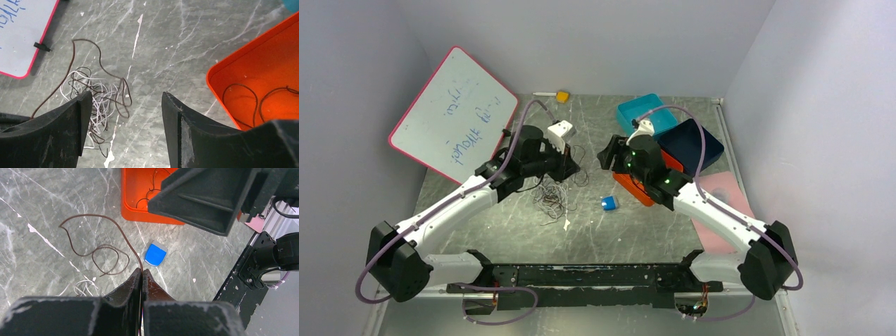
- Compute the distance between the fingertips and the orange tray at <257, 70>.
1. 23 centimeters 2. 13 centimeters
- 1
